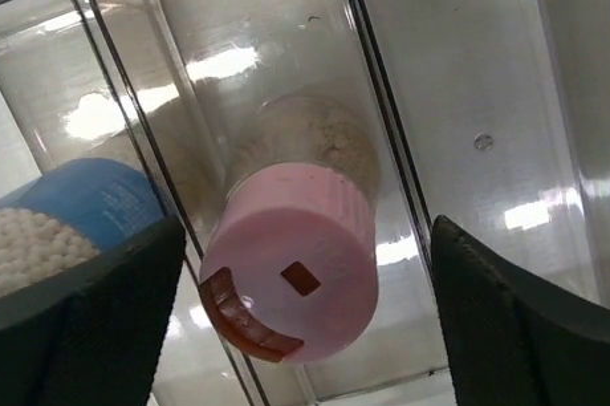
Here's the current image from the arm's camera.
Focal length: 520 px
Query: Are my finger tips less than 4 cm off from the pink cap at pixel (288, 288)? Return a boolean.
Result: true
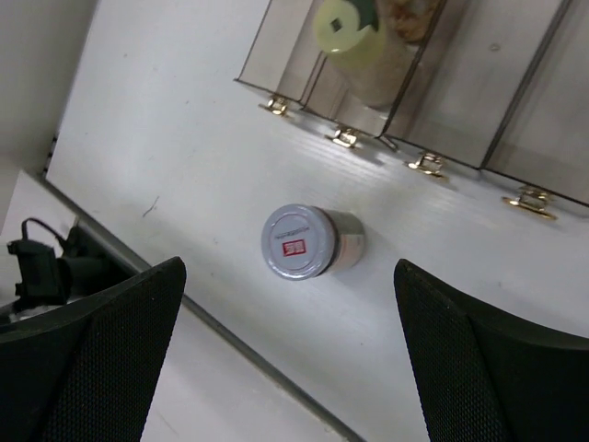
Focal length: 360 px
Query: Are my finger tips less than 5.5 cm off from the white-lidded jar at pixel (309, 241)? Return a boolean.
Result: false
